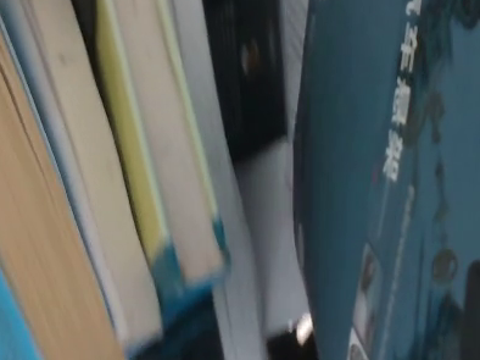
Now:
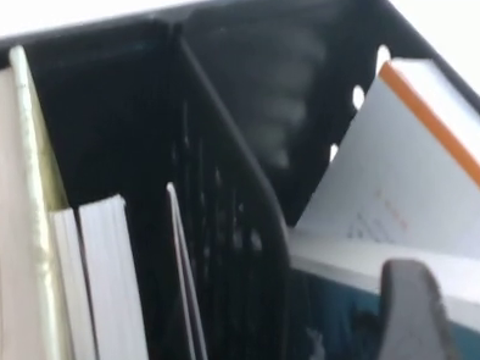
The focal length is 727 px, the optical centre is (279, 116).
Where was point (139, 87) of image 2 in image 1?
out of view
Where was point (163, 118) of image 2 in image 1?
out of view
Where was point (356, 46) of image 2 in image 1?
out of view
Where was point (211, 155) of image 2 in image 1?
out of view
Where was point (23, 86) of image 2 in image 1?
out of view
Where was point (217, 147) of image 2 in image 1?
out of view
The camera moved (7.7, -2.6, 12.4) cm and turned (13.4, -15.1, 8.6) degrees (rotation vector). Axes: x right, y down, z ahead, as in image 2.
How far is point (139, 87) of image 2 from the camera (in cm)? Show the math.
Same point in image 1: out of view, so can't triangulate
Estimated depth ≈ 24.2 cm
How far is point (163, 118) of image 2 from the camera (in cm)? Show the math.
Same point in image 1: out of view, so can't triangulate
Estimated depth ≈ 25.4 cm
